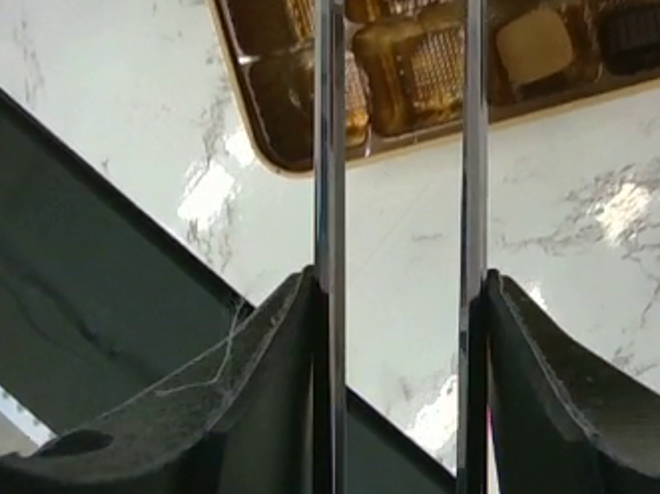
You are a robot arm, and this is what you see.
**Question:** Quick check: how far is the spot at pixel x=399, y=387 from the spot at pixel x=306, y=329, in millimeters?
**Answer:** Looks like 244 mm.

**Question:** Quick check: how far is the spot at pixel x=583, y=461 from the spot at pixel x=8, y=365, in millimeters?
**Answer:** Looks like 392 mm.

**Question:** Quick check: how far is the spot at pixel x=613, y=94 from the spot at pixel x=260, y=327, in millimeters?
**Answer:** Looks like 187 mm.

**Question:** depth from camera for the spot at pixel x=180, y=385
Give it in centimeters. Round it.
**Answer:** Its depth is about 10 cm.

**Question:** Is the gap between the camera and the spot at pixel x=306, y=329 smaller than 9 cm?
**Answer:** No.

